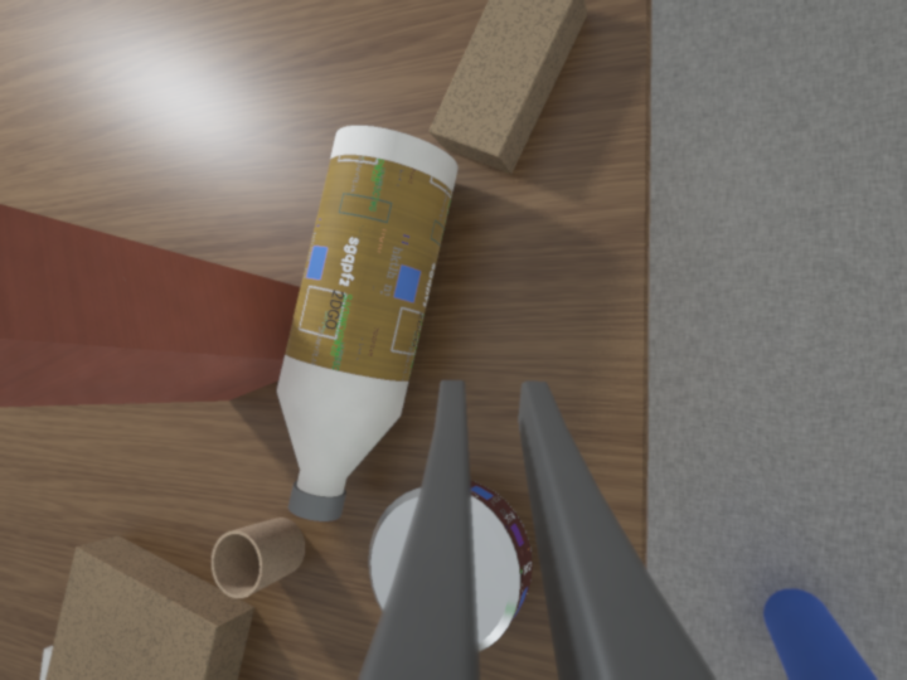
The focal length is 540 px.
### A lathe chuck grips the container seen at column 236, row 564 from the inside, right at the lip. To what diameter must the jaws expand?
35mm.

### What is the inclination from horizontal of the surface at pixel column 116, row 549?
90°.

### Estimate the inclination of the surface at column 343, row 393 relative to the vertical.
57°.

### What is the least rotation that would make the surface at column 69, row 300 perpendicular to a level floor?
0°.

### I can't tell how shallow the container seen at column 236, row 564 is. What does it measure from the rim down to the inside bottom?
34mm.

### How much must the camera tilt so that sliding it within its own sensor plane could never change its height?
22°.

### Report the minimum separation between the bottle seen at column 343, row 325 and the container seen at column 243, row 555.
32mm.

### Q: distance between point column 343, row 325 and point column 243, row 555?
180mm.

